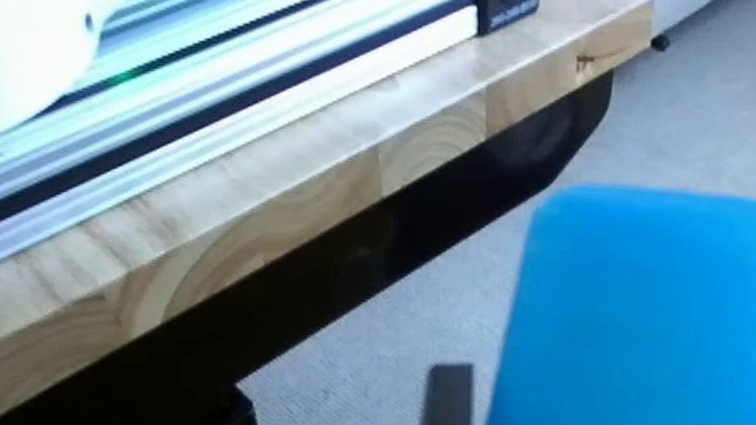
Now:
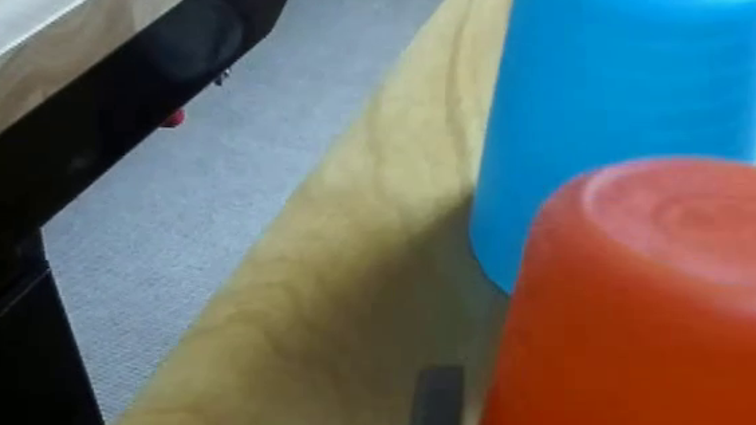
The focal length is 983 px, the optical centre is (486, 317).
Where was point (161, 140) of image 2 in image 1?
hidden
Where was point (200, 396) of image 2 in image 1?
out of view
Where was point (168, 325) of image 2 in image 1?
hidden
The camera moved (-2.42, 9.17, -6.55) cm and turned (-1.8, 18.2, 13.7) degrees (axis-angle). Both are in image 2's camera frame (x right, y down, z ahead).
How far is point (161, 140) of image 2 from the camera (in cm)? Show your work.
In image 1: hidden, so can't triangulate
Depth ~ 160.1 cm
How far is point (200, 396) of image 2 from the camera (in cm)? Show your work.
In image 1: out of view, so can't triangulate
Depth ~ 22.4 cm
